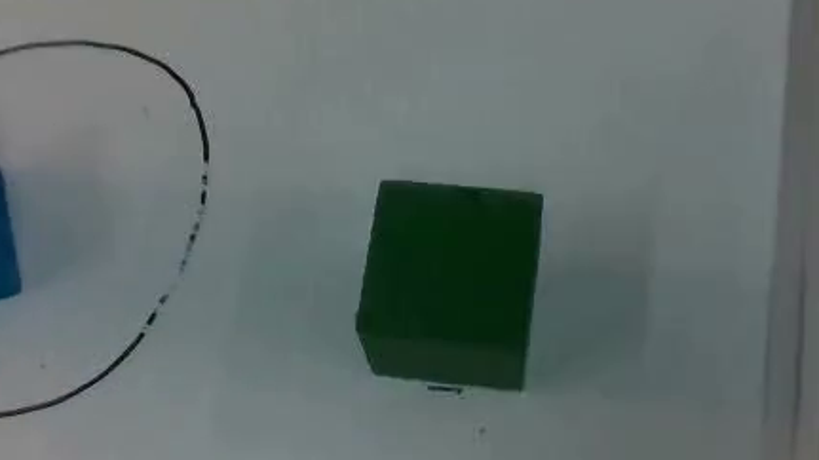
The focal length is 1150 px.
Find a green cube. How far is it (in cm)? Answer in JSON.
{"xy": [451, 282], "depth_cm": 32.8}
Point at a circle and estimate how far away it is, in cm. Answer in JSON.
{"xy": [196, 198], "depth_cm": 40.0}
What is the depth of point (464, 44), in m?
0.412
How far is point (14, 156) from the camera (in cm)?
41.0
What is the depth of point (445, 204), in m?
0.336
